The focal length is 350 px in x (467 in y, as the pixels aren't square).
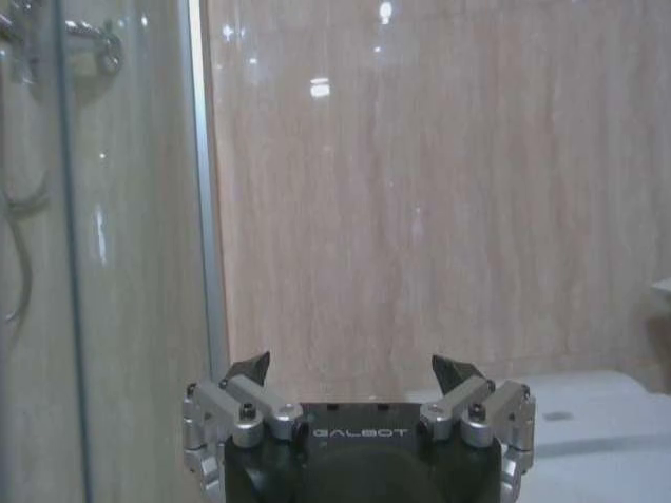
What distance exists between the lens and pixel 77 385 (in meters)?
0.629

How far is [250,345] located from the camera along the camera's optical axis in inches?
25.29

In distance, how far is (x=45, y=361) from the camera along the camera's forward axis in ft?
2.069

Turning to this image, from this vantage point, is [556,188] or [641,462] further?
[556,188]

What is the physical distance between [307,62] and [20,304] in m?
0.626

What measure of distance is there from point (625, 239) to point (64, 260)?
3.422ft

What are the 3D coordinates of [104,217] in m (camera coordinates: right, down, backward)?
(-0.424, -0.047, -0.622)

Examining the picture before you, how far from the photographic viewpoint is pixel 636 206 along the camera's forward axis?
2.035ft

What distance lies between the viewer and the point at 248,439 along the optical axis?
115 millimetres

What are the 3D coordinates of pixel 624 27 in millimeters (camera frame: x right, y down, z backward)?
(561, -327, -644)

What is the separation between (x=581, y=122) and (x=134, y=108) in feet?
2.737

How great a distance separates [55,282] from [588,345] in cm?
99.2

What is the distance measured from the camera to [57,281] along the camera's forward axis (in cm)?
61.8

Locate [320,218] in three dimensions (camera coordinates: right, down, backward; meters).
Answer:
(-0.029, -0.047, -0.656)

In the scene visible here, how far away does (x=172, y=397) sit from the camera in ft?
2.045

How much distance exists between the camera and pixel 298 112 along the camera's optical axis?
0.668m

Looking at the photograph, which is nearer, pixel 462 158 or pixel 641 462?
pixel 641 462

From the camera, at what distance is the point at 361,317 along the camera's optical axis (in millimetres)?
643

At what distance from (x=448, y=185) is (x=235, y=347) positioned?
46.8 centimetres

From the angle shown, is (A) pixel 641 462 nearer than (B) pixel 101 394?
Yes

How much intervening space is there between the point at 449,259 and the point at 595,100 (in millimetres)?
358
